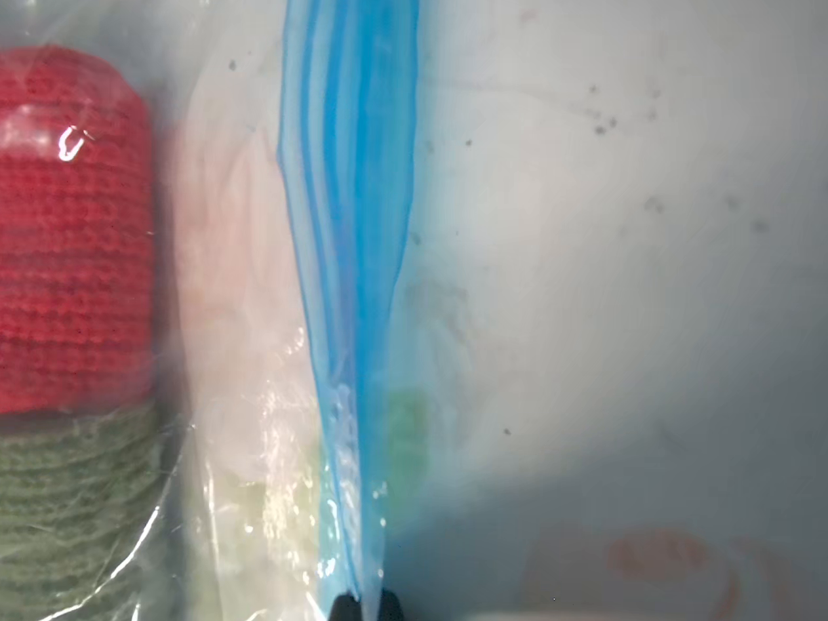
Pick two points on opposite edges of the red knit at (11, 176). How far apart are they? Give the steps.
Physical span: about 8.2 cm
Edge pixels: (0, 412), (17, 49)
Apparent span = sqrt((17 - 0)^2 + (412 - 49)^2) = 363 px
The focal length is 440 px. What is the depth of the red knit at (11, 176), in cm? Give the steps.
Depth = focal length * physical span / apparent span = 440 * 8.2 / 363 = 9.9 cm
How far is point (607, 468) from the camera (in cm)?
7.0
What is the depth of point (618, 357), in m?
0.068
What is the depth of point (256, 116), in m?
0.100
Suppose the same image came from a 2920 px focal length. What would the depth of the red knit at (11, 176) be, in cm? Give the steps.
Depth = focal length * physical span / apparent span = 2920 * 8.2 / 363 = 66.0 cm
